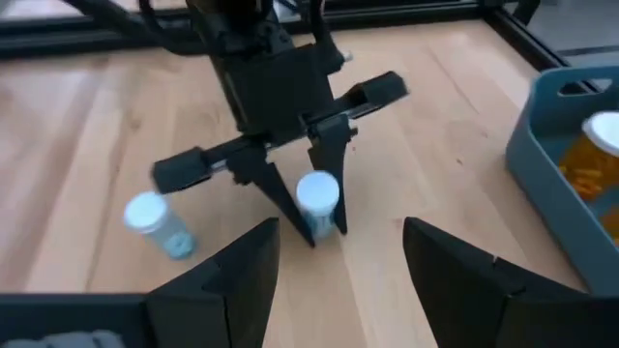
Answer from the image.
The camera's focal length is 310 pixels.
Q: If the pale round cap at pixel [316, 187] were picked up and set down at the bottle at pixel [151, 218], which way would it have moved across the image: left or right?
A: Left.
Q: Assuming the teal bin at pixel [555, 112] stays put, should the pale round cap at pixel [316, 187] be carried down or up in the picture to reach it?
A: Up.
Q: Is the teal bin at pixel [555, 112] located right or left of the gripper in the camera view?
A: Right.
Q: Is the teal bin at pixel [555, 112] supposed to come closer to the camera or go farther from the camera to get to the bottle at pixel [151, 218]?
A: Closer.
Q: is the teal bin at pixel [555, 112] closer to the camera than the pale round cap at pixel [316, 187] or farther? one word please
A: Farther.
Q: To get to the teal bin at pixel [555, 112], what vertical direction in the photo does the bottle at pixel [151, 218] need to move in?
A: Up.
